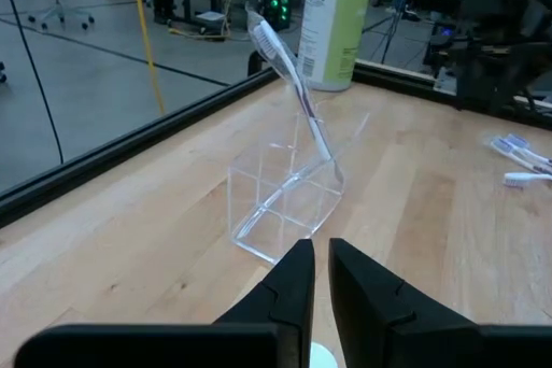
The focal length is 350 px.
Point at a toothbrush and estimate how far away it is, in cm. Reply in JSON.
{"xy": [519, 143], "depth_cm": 53.3}
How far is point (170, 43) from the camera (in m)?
3.882
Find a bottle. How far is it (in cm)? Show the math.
Pixel: (335, 9)
Opposite edges: (301, 35), (358, 43)
Apparent span = √((358 - 301)² + (43 - 35)²) = 58 px
Physical span ≈ 10.3 cm
Depth = focal length · physical span / apparent span = 350 · 10.3 / 58 = 62.2 cm
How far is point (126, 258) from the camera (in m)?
0.276
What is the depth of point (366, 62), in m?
0.764
